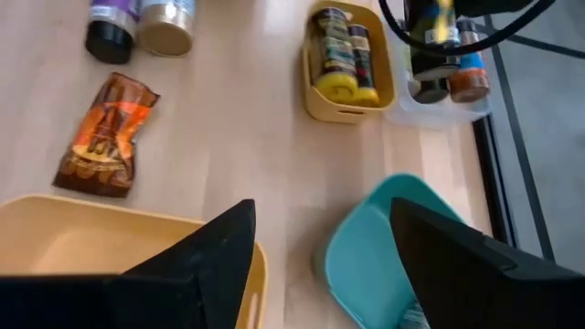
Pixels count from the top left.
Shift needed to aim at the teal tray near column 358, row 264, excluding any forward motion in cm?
right by 6.5 centimetres, then down by 17.1 centimetres
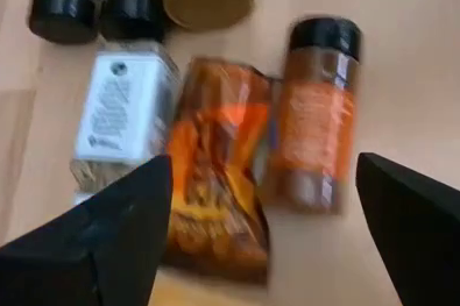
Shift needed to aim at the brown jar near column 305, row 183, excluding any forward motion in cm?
right by 2.7 centimetres, then down by 4.6 centimetres
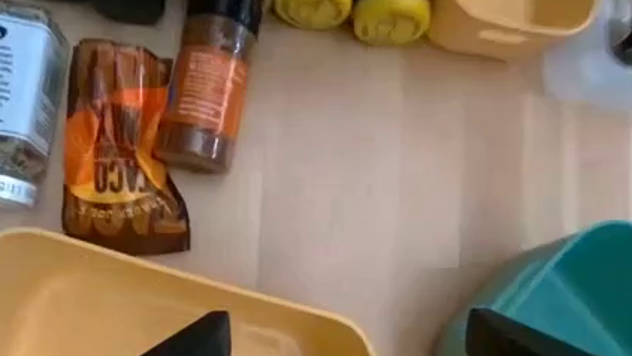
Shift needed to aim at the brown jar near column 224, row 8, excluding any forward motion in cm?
left by 5.7 centimetres, then up by 8.9 centimetres
